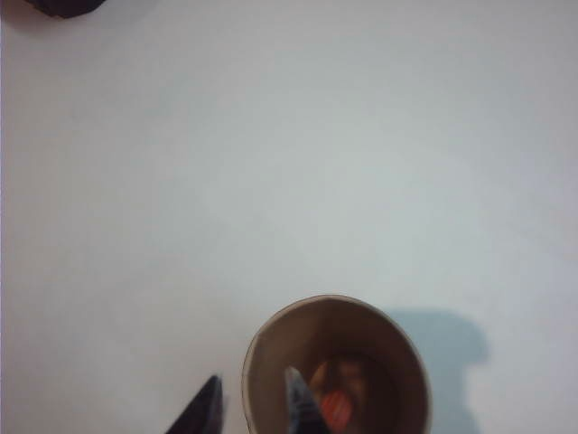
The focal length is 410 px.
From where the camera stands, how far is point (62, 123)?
40.9cm

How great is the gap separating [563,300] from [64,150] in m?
0.420

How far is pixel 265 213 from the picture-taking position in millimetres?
315

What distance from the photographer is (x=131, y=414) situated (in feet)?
0.882

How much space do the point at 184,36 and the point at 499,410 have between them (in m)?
0.423

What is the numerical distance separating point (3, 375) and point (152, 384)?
12.3cm

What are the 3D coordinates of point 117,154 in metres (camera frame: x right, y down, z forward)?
(-0.161, -0.056, 0.376)

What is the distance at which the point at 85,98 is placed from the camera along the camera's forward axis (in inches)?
16.50

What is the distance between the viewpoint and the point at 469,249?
0.271 meters

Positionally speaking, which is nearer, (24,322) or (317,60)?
(24,322)

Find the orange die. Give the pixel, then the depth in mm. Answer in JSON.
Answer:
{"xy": [336, 408], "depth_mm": 236}

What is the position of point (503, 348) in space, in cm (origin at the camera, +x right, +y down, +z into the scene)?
(12.2, 7.8, 24.1)

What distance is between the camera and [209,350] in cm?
27.7

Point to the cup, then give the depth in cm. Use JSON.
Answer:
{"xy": [398, 348], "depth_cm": 17.6}

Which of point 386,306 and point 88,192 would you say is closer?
point 386,306

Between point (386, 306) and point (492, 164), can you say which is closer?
point (386, 306)

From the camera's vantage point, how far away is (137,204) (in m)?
0.345

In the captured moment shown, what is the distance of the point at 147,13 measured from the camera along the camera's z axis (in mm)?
462

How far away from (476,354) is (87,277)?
11.14 inches
